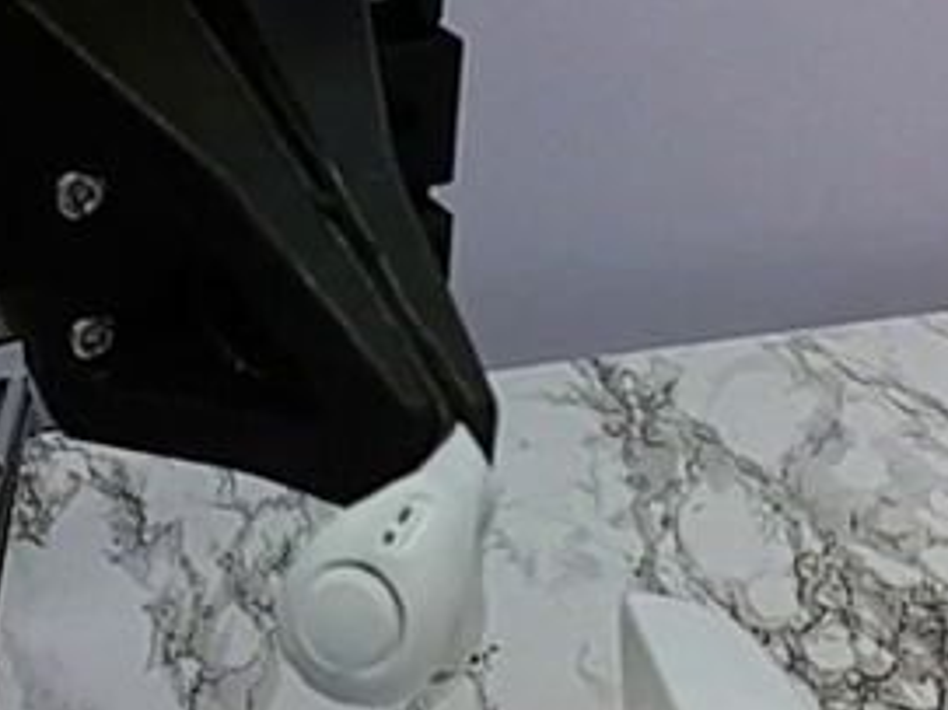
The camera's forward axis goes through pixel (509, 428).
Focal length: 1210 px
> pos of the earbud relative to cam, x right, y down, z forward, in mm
(-10, 14, 103)
